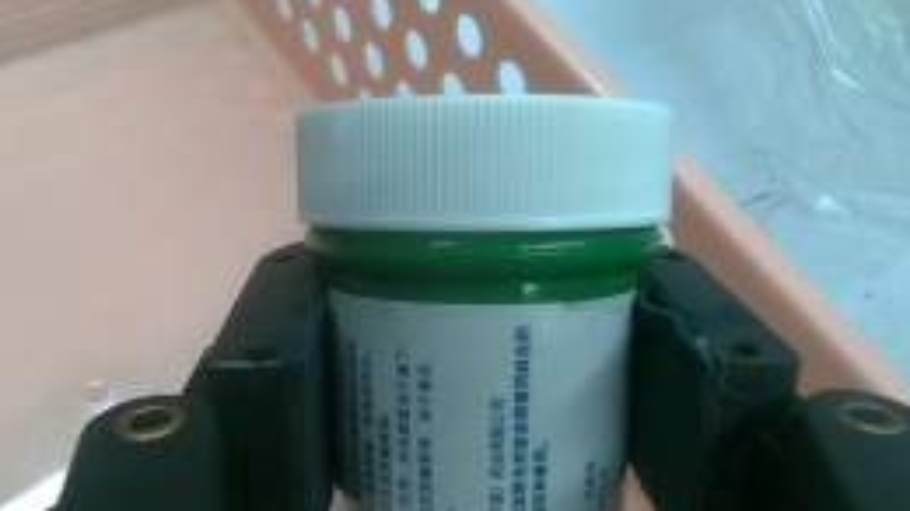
If the green jar at (484, 201) had to go to where the white ribbed lid at (418, 162) is, what would the move be in the camera's left/right, up/down and forward/back directions? Use inches.
0.3 in left, 0.2 in up, 0.0 in forward
Is the white ribbed lid at (418, 162) narrower than a width of 1 in?
[1] Yes [2] No
[1]
